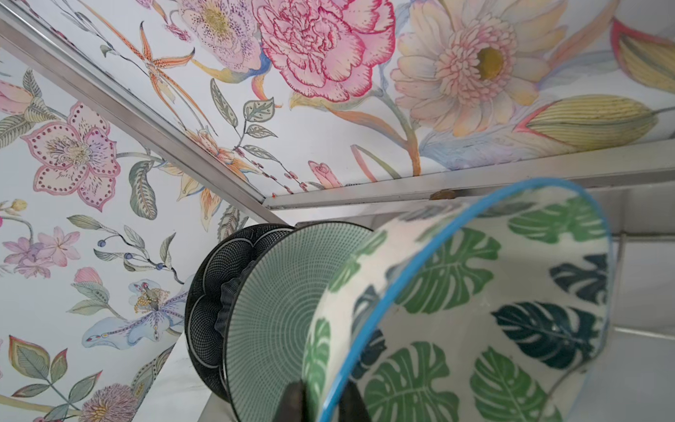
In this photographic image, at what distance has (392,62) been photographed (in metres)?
0.27

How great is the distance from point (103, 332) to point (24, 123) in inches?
14.03

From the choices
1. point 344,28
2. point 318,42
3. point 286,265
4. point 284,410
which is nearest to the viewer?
point 284,410

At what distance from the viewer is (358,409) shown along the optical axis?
0.08 meters

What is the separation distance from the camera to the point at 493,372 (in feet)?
0.47

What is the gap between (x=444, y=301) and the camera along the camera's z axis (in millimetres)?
145

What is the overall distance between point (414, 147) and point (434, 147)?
0.069ft

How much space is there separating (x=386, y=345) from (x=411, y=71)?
207mm

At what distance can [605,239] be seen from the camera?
0.11 meters

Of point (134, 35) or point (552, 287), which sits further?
point (134, 35)

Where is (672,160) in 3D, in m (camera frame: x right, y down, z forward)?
(0.192, -0.027, 0.200)

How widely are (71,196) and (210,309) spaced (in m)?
0.49

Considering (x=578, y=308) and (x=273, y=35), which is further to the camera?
(x=273, y=35)

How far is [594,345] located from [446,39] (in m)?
0.19

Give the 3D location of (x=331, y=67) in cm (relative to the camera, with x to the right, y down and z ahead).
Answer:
(-0.7, -12.5, 30.4)

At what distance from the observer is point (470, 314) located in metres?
0.15

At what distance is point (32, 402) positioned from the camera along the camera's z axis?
0.50 meters

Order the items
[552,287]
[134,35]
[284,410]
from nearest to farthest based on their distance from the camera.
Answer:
[284,410] → [552,287] → [134,35]

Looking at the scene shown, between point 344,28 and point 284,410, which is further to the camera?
point 344,28

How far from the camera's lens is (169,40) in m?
0.39

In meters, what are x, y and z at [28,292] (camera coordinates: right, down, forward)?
(-0.508, 0.126, 0.501)

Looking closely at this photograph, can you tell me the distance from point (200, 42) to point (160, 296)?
46.4 cm

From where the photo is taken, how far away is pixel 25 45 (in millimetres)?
198
